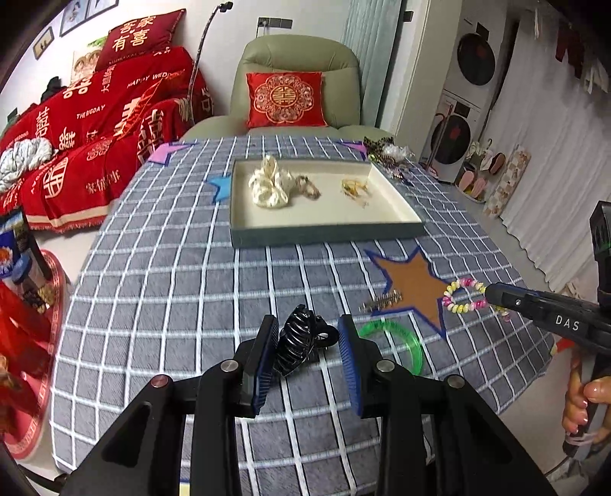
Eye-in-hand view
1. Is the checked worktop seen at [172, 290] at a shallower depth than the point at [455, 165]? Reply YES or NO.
YES
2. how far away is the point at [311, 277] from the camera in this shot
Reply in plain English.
Relative to the camera, the point at [311, 277] sits at a depth of 276 mm.
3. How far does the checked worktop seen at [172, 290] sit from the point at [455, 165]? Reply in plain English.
The point at [455, 165] and the checked worktop seen at [172, 290] are 2390 mm apart.
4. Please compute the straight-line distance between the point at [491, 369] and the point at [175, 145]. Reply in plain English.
In the real scene, the point at [491, 369] and the point at [175, 145] are separated by 826 mm, point to point.
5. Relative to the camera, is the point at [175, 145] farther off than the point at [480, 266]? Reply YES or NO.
YES
